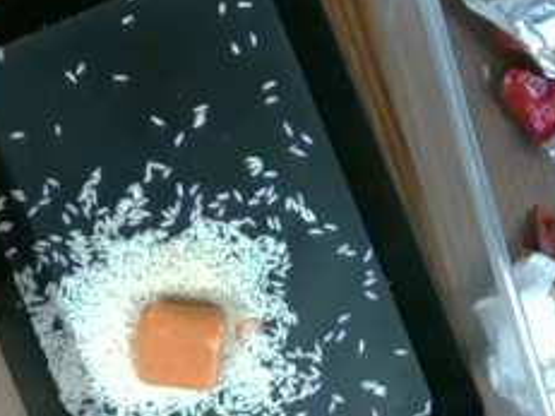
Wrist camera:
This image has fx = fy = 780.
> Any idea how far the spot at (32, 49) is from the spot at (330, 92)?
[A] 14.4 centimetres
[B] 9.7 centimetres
A
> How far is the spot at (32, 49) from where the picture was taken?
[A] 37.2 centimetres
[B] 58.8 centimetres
A
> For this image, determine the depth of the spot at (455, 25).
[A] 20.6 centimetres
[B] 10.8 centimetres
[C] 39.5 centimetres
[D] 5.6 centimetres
C
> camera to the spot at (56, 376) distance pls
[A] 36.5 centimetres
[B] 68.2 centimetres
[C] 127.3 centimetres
A
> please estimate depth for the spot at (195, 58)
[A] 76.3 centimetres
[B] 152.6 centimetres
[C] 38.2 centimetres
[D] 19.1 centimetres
C
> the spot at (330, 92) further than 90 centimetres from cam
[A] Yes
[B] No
B
